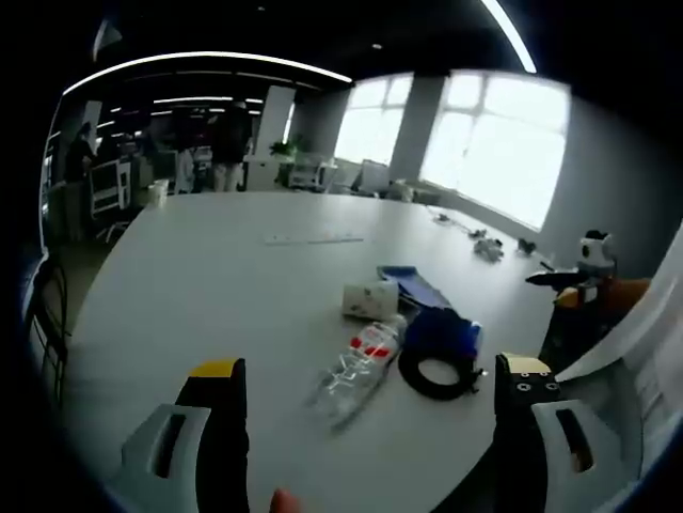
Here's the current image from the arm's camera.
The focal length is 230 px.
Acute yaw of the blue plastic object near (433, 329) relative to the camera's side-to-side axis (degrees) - 13°
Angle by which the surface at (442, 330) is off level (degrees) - 51°
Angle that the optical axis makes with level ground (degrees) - 26°
